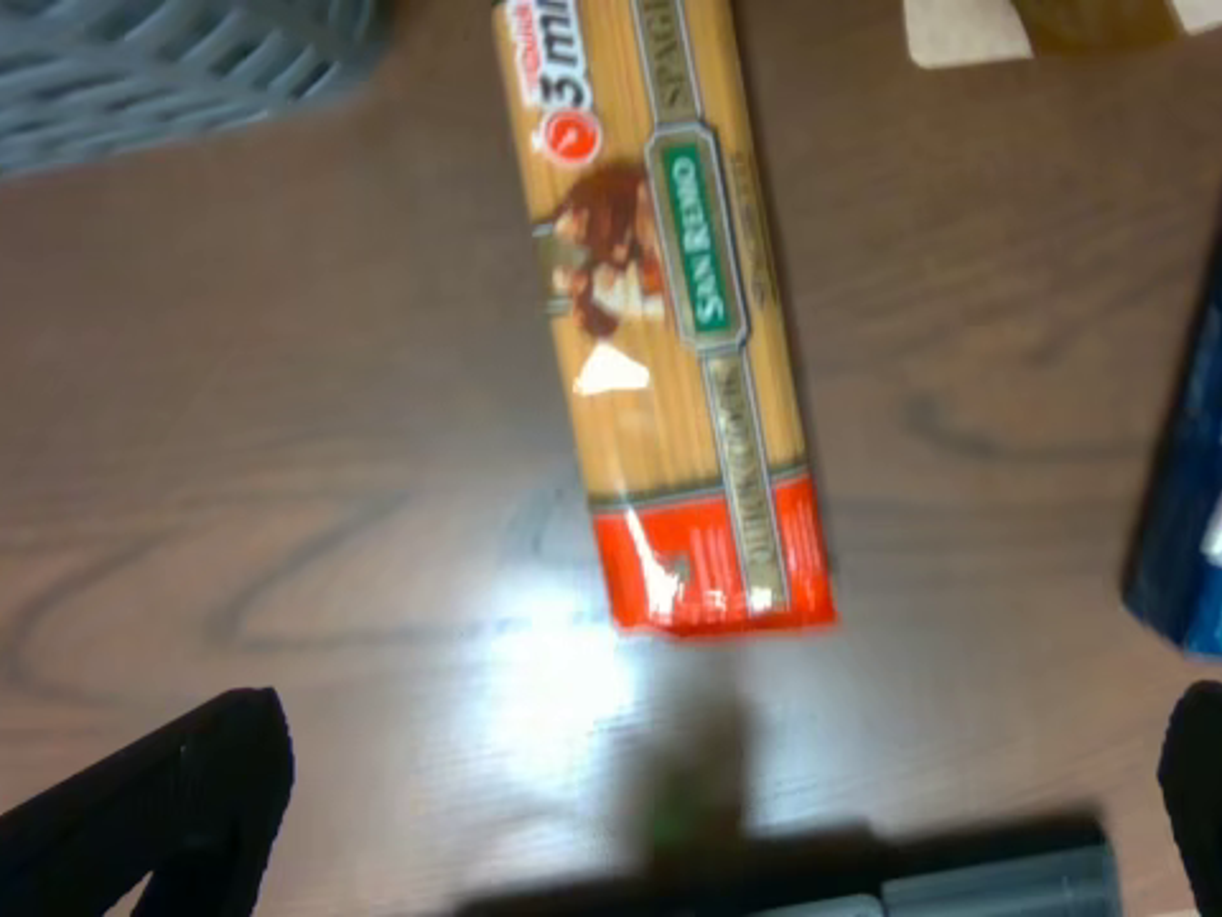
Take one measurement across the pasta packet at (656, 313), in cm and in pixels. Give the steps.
Physical size ≈ 8.3 cm
Endpoints: (552, 332), (778, 292)
Size in the image = √((778 − 552)² + (332 − 292)²) = 230 px
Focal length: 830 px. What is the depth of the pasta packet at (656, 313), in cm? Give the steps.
Distance = focal length × physical size ÷ size in the image = 830 × 8.3 ÷ 230 = 30.0 cm
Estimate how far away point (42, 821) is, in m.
0.064
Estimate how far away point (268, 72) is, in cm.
24.0
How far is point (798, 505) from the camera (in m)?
0.315
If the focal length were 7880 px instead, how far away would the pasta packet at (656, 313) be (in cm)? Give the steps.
Distance = focal length × physical size ÷ size in the image = 7880 × 8.3 ÷ 230 = 284.4 cm
